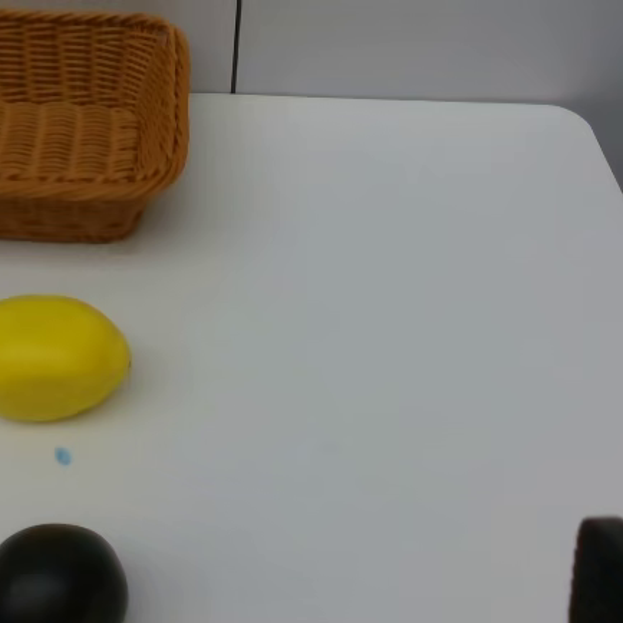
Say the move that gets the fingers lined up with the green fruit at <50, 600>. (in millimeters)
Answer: left: 68mm, then down: 143mm
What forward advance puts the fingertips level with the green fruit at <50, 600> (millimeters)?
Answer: 174mm
